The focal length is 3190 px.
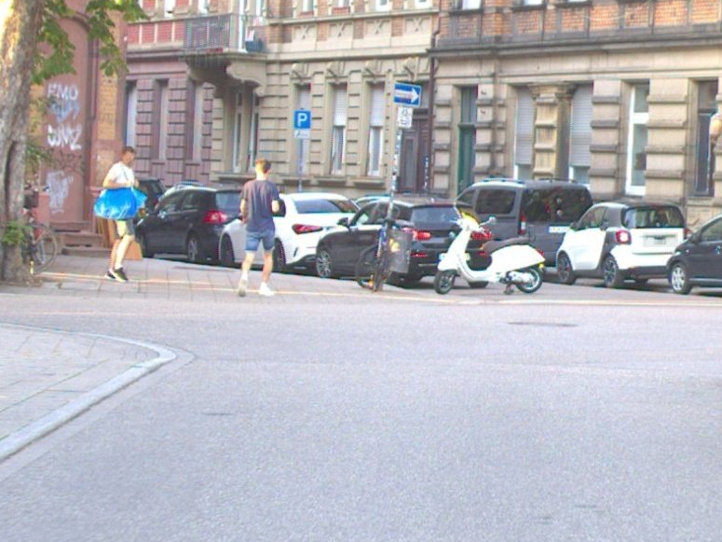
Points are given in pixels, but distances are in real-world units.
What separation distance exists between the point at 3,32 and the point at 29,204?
1041 cm

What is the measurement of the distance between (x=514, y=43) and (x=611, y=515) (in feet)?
176

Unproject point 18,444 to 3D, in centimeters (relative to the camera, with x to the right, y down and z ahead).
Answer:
(-197, 99, 1846)

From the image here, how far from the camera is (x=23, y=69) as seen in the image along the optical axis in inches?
1665

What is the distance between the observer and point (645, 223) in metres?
55.9

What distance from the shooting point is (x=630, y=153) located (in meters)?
63.8

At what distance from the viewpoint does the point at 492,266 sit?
4834cm

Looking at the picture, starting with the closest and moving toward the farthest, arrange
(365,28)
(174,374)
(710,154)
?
(174,374) → (710,154) → (365,28)

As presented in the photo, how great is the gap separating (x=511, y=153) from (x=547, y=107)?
1.32 m

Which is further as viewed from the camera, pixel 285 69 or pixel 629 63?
pixel 285 69

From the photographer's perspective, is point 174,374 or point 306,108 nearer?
point 174,374

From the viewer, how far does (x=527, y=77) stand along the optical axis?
6816 centimetres

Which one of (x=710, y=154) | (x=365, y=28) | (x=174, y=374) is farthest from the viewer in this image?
(x=365, y=28)

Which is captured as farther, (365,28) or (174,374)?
(365,28)

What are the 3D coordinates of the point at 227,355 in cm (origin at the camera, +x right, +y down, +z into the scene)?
(-117, 74, 2824)

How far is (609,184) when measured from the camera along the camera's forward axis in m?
65.1

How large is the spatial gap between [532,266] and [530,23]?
20.4 meters

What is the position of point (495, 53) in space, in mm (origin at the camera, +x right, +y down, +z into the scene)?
(2900, -4661, 69062)

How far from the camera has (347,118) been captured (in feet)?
241

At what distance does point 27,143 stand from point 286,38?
37.9 meters

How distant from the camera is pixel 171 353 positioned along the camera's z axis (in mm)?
28323

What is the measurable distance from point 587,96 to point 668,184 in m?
4.35

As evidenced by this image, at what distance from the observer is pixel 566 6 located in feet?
219
